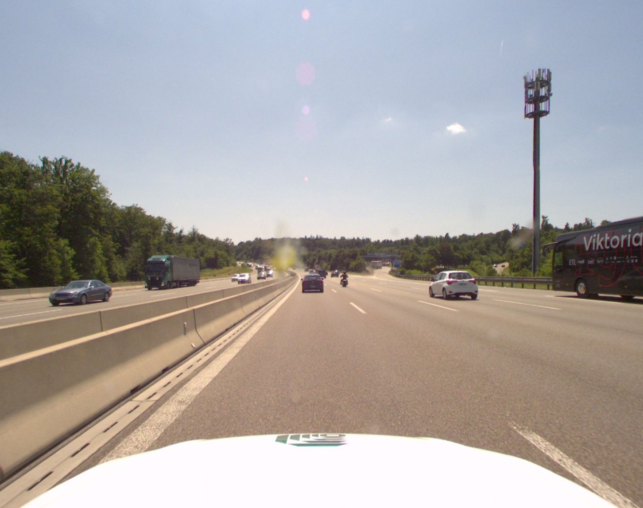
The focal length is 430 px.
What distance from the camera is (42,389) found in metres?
3.84

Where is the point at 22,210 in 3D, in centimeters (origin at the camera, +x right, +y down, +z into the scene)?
(-4695, -666, 6554)

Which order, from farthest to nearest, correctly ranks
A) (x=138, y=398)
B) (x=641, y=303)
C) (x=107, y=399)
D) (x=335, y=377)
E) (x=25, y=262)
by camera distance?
1. (x=25, y=262)
2. (x=641, y=303)
3. (x=335, y=377)
4. (x=138, y=398)
5. (x=107, y=399)

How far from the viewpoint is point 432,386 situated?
5.72m

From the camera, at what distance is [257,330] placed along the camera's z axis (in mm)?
12030

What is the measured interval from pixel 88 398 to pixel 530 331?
10185 millimetres

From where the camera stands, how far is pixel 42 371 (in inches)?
151

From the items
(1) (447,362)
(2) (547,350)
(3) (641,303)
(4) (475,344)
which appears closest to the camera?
(1) (447,362)

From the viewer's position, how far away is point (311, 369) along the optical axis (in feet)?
22.6

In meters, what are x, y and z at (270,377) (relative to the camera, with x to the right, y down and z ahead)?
(-0.78, 1.82, 6.31)

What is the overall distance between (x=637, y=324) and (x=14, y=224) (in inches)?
2994

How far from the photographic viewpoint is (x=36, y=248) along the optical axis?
206 feet

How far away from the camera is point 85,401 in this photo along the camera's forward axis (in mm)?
4352

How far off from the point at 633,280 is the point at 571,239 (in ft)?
16.5

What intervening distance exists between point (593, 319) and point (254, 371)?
11221 millimetres

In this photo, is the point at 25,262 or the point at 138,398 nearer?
the point at 138,398

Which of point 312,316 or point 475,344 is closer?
point 475,344

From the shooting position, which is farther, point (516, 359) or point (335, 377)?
point (516, 359)

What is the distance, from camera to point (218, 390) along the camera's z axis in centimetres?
577

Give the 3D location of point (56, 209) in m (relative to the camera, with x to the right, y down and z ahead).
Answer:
(-42.35, -6.95, 66.87)

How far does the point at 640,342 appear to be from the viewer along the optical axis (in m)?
9.05

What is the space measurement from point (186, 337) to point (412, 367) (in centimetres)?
433

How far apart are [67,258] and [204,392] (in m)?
79.9
